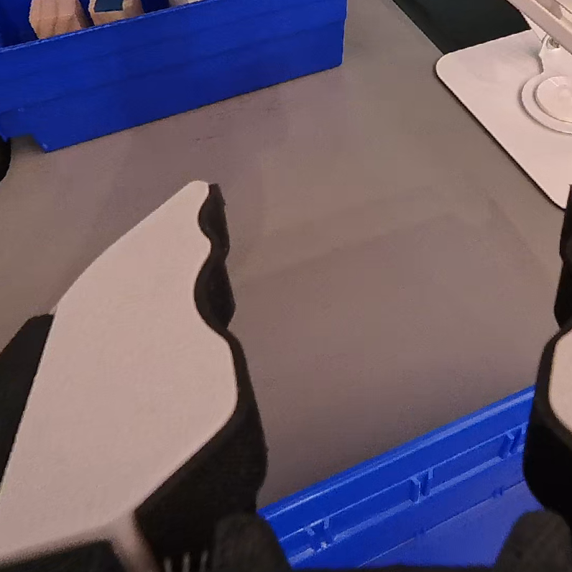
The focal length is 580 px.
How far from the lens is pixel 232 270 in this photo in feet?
1.370

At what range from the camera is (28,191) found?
1.590ft

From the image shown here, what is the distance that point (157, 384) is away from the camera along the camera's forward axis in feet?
0.275

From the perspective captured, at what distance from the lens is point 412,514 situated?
0.283 m

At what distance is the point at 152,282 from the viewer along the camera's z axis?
0.101m

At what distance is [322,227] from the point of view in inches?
16.87

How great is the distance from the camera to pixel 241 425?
7.7 cm

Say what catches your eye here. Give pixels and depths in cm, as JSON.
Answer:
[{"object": "blue bin", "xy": [159, 44], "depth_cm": 44.8}]

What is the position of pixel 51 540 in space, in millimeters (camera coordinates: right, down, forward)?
(-23, 25, 70)

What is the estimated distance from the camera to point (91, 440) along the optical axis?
79 mm

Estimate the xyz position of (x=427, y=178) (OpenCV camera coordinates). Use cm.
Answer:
(11.5, -8.7, 44.2)
